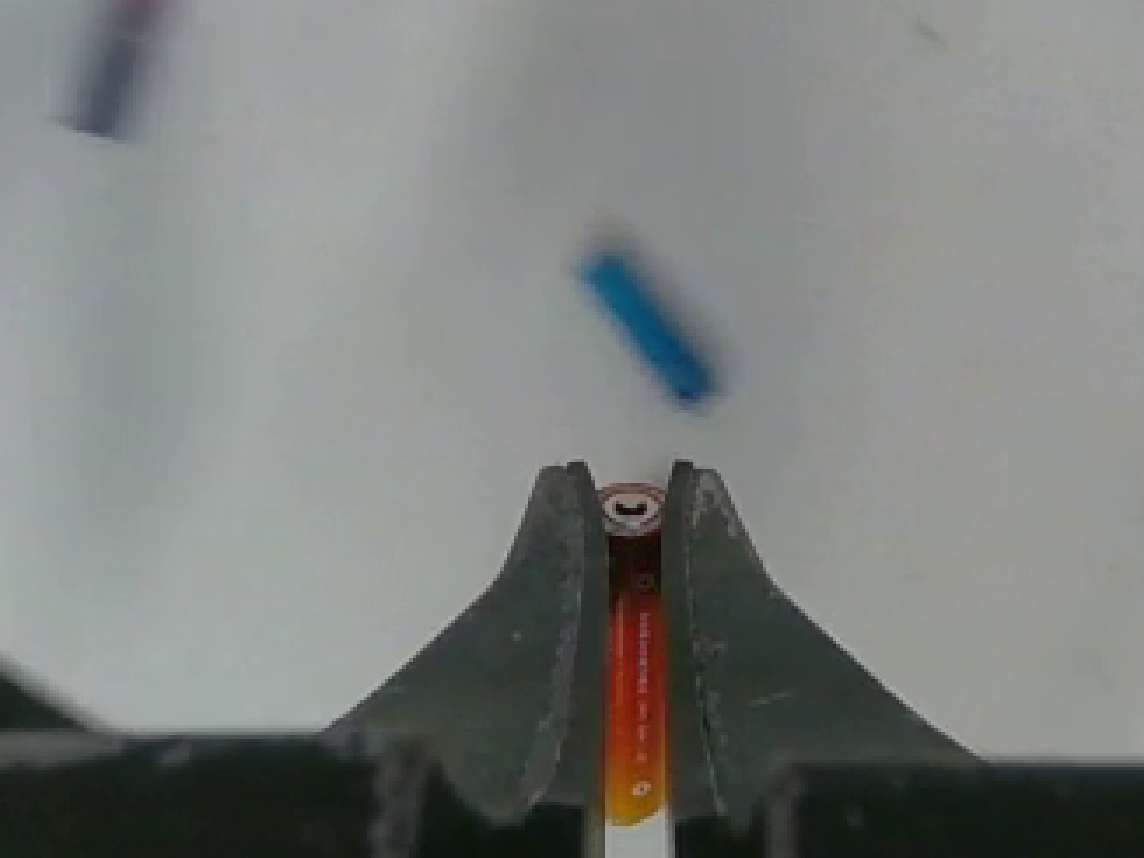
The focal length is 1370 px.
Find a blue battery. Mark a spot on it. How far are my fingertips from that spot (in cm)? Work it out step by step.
Where the fingertips would meet: pixel (640, 504), depth: about 14.9 cm
Blue battery: pixel (631, 302), depth: about 32.5 cm
Forward = object depth - fingertip depth = 32.5 - 14.9 = 17.6 cm
Right of the fingertips: about -0.4 cm
Down from the fingertips: about -2.8 cm
Distance = sqrt(forward^2 + right^2 + down^2) = sqrt(17.6^2 + (-0.4)^2 + (-2.8)^2) = 17.8 cm
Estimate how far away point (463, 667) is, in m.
0.09
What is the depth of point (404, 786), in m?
0.04
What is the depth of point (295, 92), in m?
0.36
